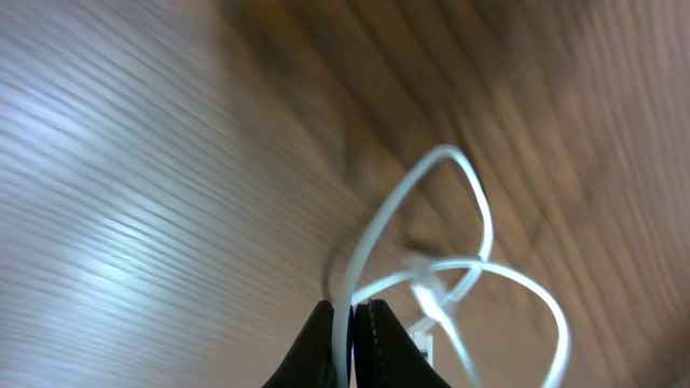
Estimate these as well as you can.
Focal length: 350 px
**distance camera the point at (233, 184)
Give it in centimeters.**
About 11.3 cm.

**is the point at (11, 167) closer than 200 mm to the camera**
Yes.

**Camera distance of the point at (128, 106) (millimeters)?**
About 93 mm.

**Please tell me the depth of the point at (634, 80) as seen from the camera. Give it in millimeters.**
About 143 mm.

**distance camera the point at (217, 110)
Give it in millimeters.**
About 100 mm.

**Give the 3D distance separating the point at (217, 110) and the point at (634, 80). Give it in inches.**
About 6.4 in.

